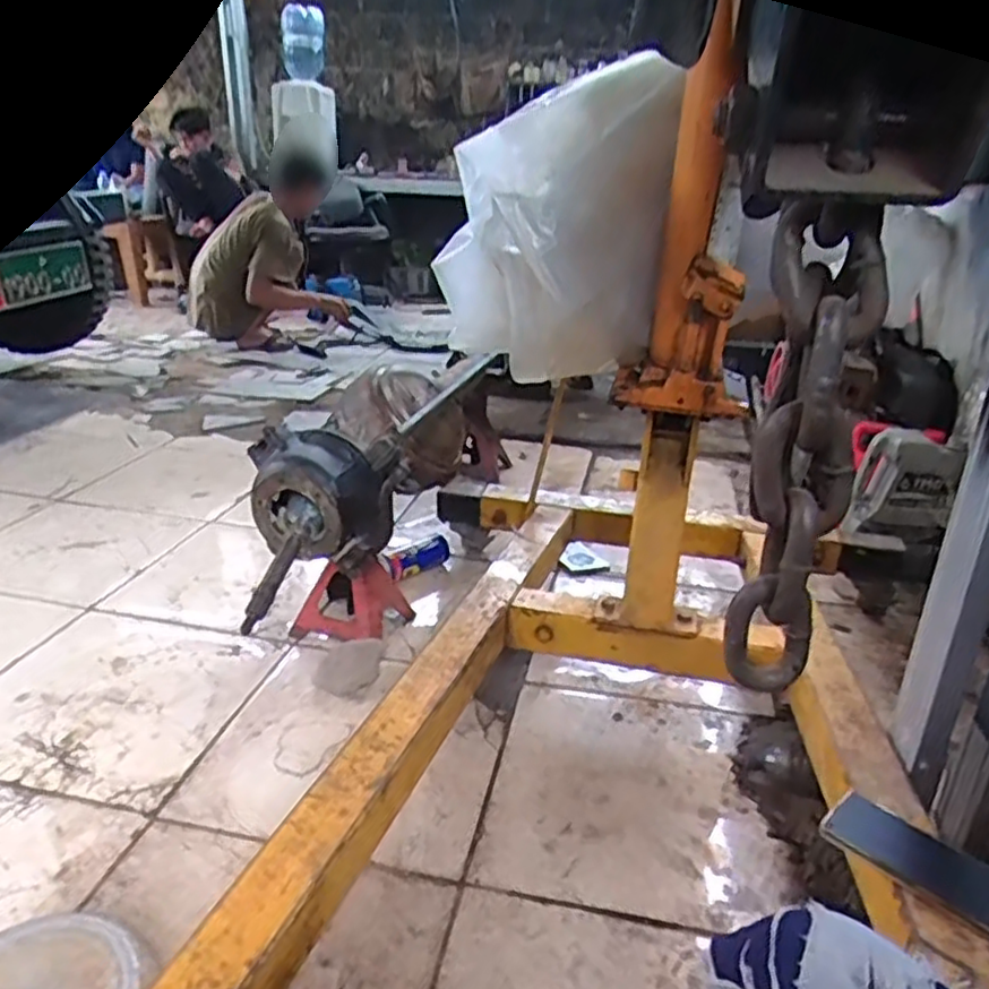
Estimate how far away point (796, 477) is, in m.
0.267
